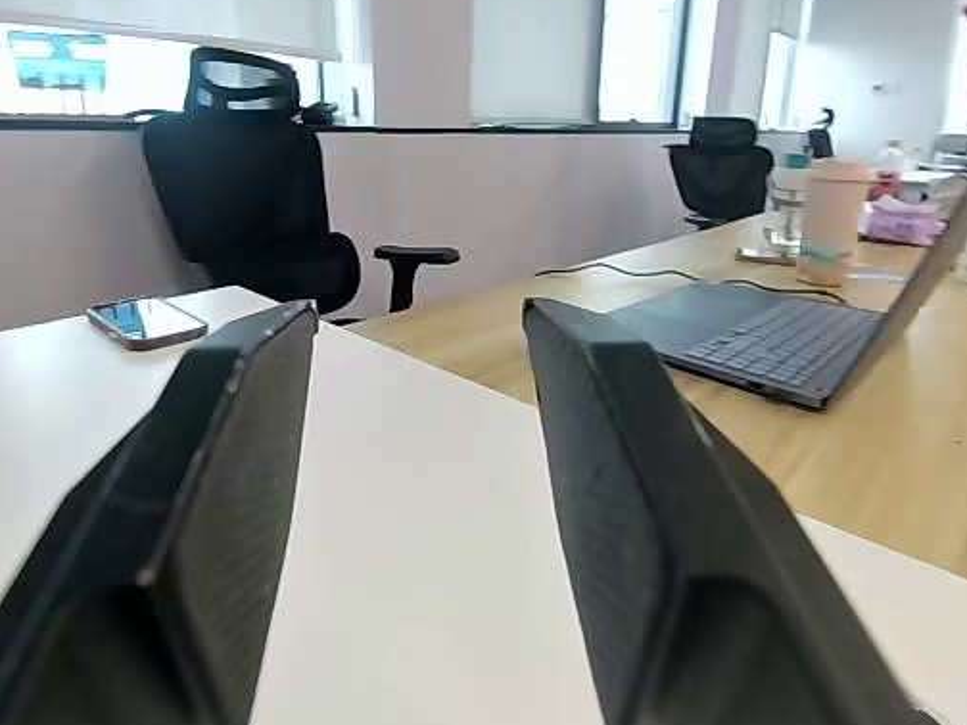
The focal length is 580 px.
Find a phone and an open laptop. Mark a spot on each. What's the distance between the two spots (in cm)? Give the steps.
Phone: pixel (144, 321), depth ~ 65.4 cm
Open laptop: pixel (743, 332), depth ~ 62.7 cm
Gap across the image ~ 65.5 cm
Depth gap = 65.4 - 62.7 = 2.7 cm
Total distance = sqrt(gap across the image**2 + depth gap**2) = sqrt(65.5**2 + 2.7**2) = 65.6 cm
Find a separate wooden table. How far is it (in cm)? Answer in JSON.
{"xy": [935, 453], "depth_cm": 40.4}
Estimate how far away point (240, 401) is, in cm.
6.8
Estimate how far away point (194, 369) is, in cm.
7.2
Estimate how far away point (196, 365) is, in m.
0.073
